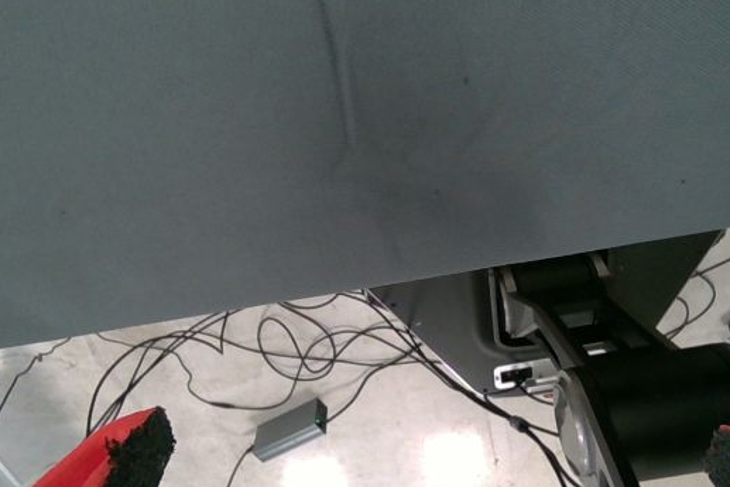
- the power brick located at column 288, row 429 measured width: 0.4 ft
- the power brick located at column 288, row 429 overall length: 0.8 ft
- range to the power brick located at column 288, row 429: 5.0 ft
